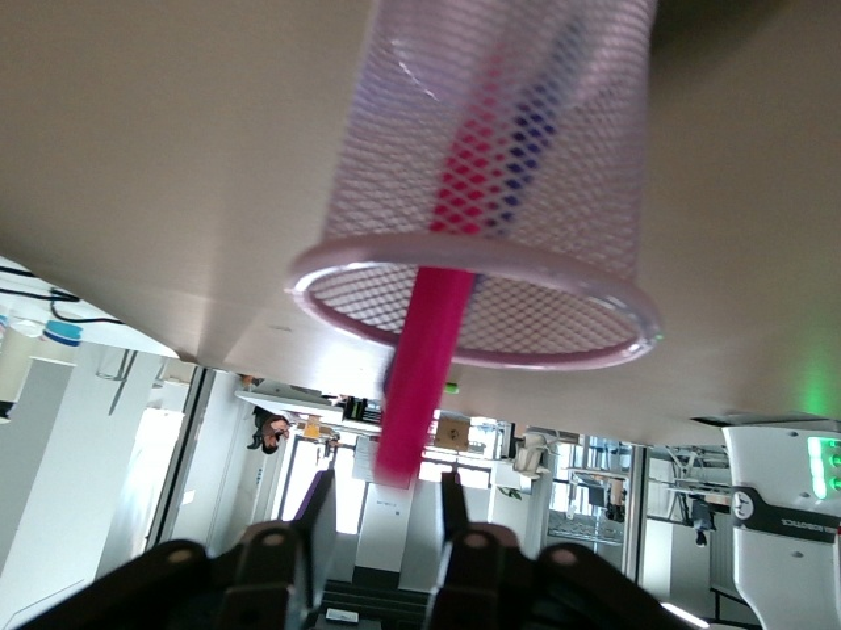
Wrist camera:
the pink pen at [427, 355] target offset from the fingertips: right: 1 cm, up: 6 cm and back: 4 cm
three-part end effector move to the pink holder at [485, 197]: right: 2 cm, up: 9 cm and back: 6 cm
